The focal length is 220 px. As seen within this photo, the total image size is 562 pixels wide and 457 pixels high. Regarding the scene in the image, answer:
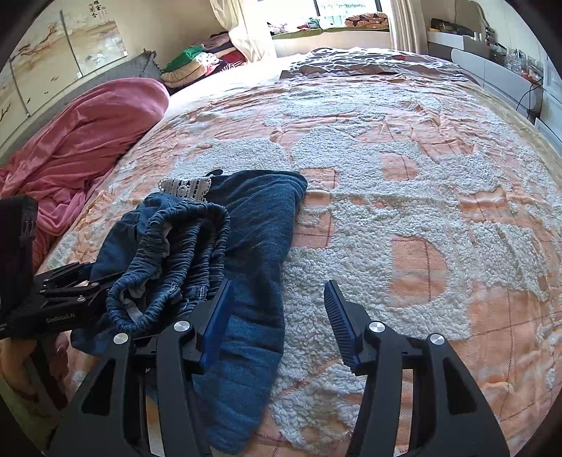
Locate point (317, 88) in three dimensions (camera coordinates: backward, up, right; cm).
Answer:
(-44.2, 35.3, 9.4)

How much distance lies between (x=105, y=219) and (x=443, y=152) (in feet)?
1.82

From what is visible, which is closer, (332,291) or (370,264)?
(332,291)

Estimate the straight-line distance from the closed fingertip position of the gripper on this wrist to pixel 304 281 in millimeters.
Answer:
26

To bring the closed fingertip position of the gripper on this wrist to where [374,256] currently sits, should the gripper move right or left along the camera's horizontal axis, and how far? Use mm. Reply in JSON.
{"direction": "right", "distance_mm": 69}

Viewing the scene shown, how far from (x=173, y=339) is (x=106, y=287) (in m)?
0.12

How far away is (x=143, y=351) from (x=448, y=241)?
203 mm

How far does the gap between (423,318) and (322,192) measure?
0.14 metres

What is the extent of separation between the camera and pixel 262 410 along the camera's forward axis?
9.0 centimetres

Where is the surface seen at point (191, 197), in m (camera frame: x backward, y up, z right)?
(-0.195, 0.033, -0.085)

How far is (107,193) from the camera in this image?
41.0 centimetres

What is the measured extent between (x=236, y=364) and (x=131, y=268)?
90 millimetres

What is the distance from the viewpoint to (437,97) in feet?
0.97

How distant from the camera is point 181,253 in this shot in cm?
13.1

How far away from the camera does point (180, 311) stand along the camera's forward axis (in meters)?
0.12

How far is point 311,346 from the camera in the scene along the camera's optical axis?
0.394 feet

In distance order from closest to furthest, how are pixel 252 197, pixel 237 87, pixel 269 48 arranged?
1. pixel 252 197
2. pixel 237 87
3. pixel 269 48

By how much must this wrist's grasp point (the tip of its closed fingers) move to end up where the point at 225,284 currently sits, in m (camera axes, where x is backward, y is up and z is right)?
(0.022, 0.009, -0.029)

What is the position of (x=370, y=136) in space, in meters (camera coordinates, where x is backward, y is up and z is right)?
(-0.249, 0.127, 0.122)

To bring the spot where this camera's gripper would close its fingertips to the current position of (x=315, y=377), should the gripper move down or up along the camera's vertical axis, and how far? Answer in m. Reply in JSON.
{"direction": "down", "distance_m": 0.050}

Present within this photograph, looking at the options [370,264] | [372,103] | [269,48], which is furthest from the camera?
[269,48]

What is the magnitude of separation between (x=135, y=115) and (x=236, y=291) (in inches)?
32.77

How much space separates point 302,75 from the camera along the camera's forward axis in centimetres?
55.8

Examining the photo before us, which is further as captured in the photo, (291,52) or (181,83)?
(291,52)

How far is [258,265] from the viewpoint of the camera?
5.42 inches

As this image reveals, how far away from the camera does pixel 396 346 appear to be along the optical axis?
61mm

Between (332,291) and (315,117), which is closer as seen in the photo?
(332,291)
